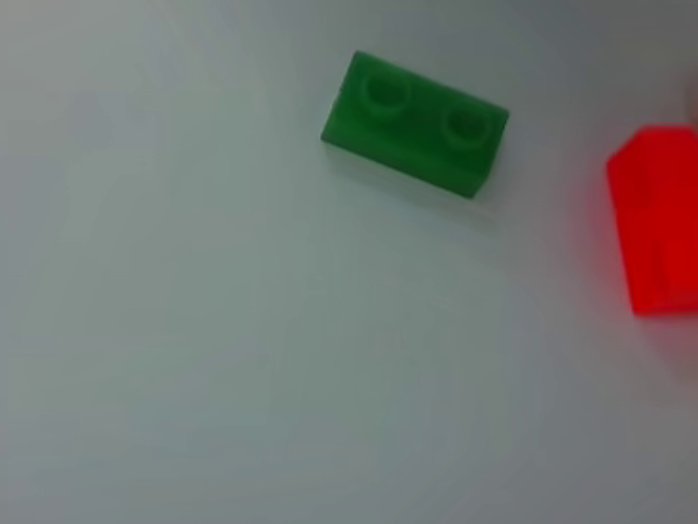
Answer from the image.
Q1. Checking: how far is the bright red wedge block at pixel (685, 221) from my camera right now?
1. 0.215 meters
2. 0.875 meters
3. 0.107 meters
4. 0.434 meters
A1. 1. 0.215 meters

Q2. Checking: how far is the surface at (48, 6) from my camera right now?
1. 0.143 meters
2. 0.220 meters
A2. 2. 0.220 meters

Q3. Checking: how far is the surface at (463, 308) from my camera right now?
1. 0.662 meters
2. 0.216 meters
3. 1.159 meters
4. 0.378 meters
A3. 2. 0.216 meters

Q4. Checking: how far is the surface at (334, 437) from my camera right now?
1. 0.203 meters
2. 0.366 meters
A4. 1. 0.203 meters

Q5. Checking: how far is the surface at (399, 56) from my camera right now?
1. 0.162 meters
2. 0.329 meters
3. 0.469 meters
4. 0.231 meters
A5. 4. 0.231 meters

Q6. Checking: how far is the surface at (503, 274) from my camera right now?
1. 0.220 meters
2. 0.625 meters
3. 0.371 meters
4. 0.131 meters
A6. 1. 0.220 meters

